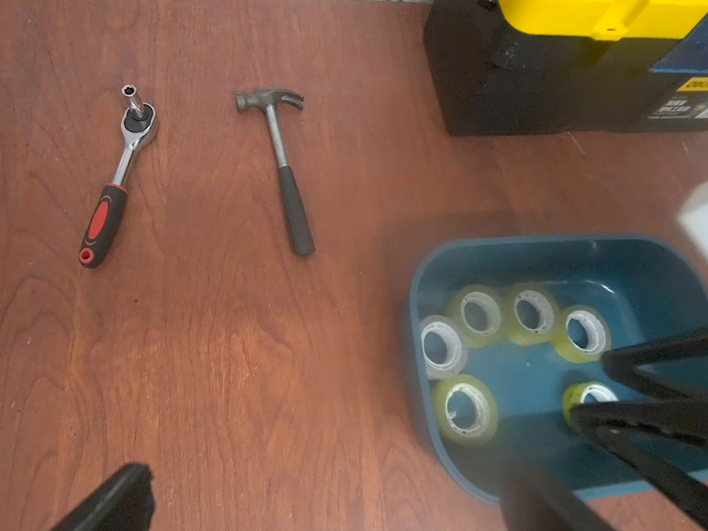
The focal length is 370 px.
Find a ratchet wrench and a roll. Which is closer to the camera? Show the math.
Ratchet wrench: at (140, 117), depth ≈ 34.4 cm
Roll: at (477, 429), depth ≈ 28.8 cm
Compare the depths: 28.8 < 34.4
Closer: roll
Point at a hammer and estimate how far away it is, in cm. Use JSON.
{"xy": [262, 99], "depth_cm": 36.9}
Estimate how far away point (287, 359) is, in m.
0.303
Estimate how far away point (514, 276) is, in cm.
34.0
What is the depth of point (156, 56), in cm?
38.9
